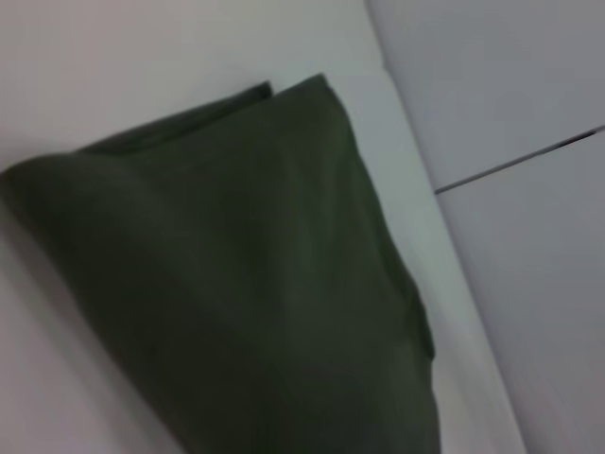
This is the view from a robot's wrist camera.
**i need the depth for the spot at pixel (561, 86)
Measure in centimeters. Number only.**
70.5

**From the camera's viewpoint, is the spot at pixel (491, 87) closer in than the spot at pixel (470, 427)?**
No.

**In this picture, how far from the camera is the spot at pixel (536, 424) (centimeters)? Number only.**
72.2

**I'm wondering how far the spot at pixel (536, 424) is from the spot at pixel (470, 427). Measure in centimeters. Number only.**
22.4

